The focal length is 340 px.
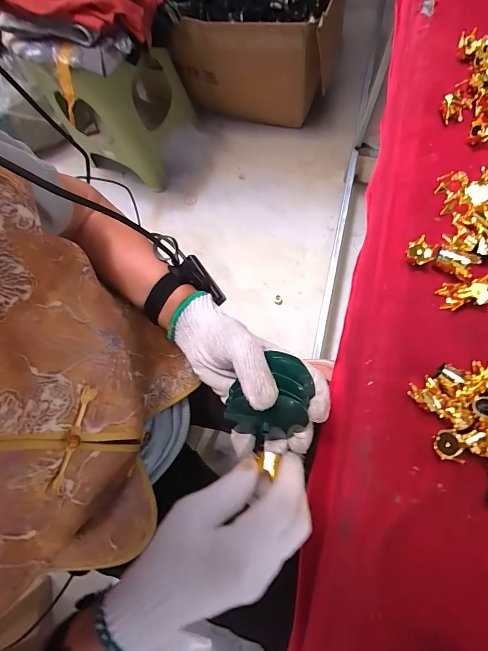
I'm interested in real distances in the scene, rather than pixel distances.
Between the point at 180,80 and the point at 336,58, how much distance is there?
53.5 cm

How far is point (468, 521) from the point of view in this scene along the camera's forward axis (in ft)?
1.048

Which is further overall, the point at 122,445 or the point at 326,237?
the point at 326,237

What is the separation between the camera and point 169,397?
0.417 meters

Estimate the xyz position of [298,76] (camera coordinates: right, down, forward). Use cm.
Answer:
(18.0, -81.3, 102.3)

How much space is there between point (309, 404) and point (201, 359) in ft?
0.383

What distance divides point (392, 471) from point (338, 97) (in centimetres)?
116.8

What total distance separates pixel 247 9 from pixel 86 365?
1117 mm

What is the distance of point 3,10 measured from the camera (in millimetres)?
738

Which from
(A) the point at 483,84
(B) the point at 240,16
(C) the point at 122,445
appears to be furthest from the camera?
(B) the point at 240,16

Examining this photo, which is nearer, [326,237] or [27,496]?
[27,496]

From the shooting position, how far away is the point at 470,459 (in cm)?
32.0

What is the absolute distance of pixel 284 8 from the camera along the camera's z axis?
3.093 ft

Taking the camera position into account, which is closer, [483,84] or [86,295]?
[86,295]

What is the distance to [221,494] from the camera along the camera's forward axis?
280 millimetres

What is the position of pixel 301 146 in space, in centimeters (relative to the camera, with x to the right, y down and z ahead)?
(22.3, -69.4, 123.0)

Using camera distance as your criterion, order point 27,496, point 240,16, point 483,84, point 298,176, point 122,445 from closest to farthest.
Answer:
1. point 27,496
2. point 122,445
3. point 483,84
4. point 240,16
5. point 298,176

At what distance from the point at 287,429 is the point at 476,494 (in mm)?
183

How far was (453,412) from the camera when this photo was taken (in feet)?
1.057

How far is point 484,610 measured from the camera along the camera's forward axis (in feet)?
1.027

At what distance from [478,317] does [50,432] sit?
42.1cm

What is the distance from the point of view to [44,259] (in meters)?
0.247

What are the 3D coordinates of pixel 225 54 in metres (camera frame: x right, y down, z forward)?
(-0.055, -0.839, 0.971)
